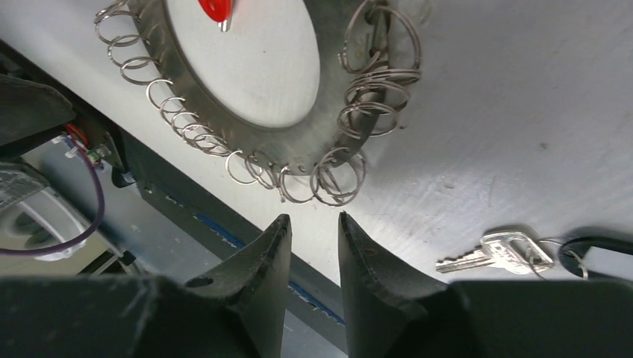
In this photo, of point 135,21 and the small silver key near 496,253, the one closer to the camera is the small silver key near 496,253.
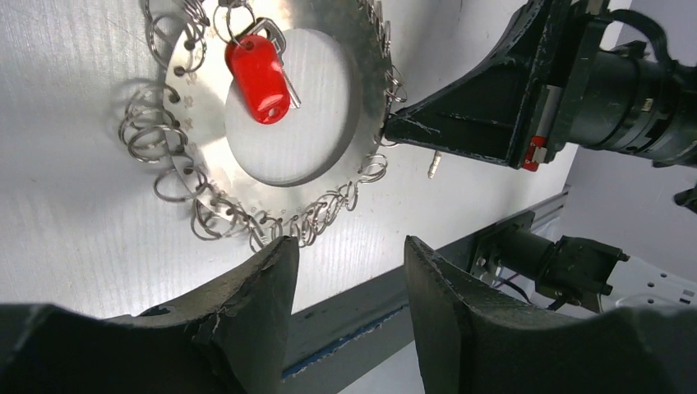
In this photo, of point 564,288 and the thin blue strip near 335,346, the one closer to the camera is the thin blue strip near 335,346.
